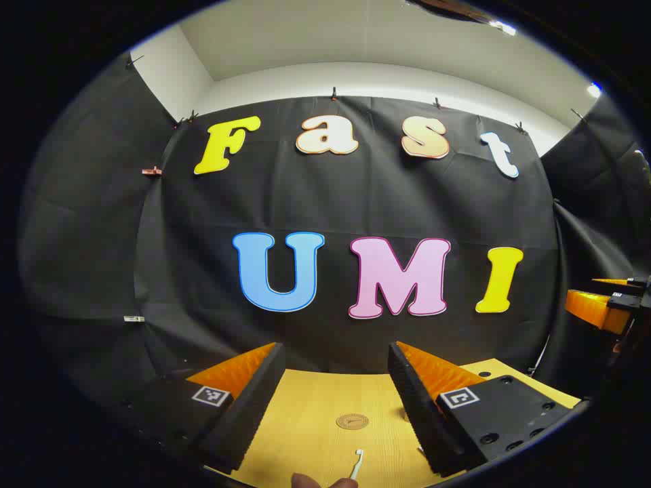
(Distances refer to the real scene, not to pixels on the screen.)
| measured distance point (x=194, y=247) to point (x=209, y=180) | 32 cm |
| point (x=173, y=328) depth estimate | 65 cm |
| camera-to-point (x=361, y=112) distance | 79 cm |
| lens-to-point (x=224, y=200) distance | 77 cm |
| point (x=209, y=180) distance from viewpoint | 78 cm |
